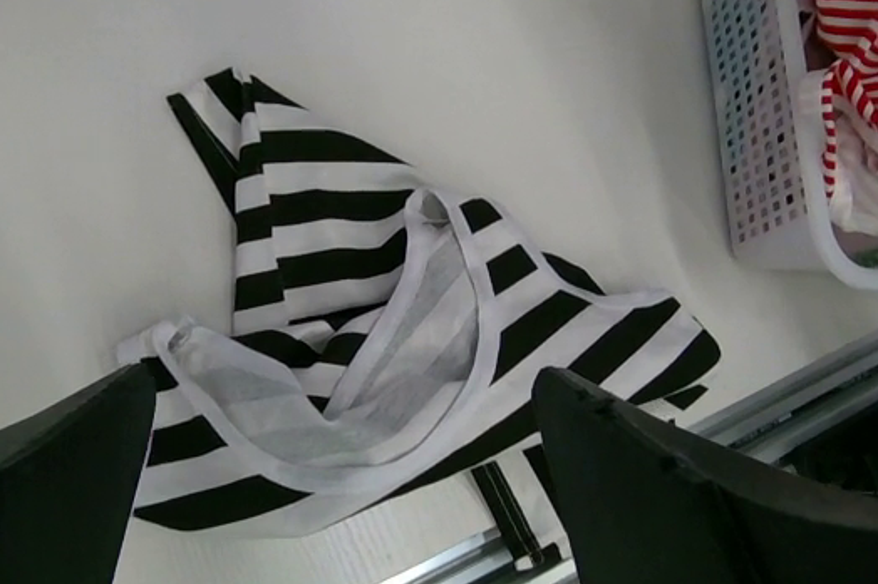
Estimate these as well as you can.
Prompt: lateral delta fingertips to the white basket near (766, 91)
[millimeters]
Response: right 274 millimeters

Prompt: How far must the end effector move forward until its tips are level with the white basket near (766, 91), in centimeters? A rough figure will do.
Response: approx. 31 centimeters

